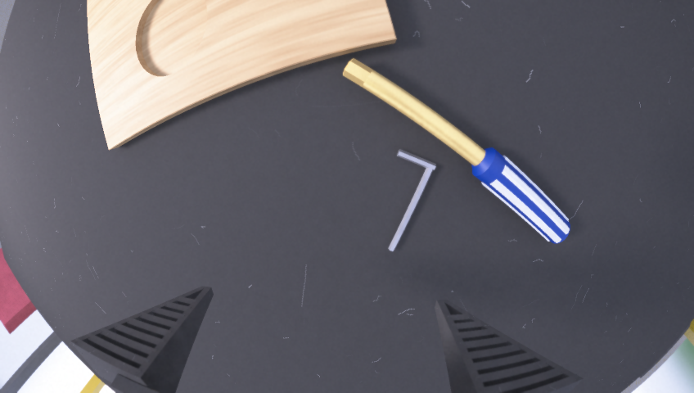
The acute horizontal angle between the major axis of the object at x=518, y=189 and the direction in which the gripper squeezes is 30 degrees.
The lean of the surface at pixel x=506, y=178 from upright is 82 degrees.
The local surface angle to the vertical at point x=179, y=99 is 90 degrees.
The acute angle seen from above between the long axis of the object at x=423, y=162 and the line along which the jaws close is 72 degrees.
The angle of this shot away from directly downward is 21 degrees.
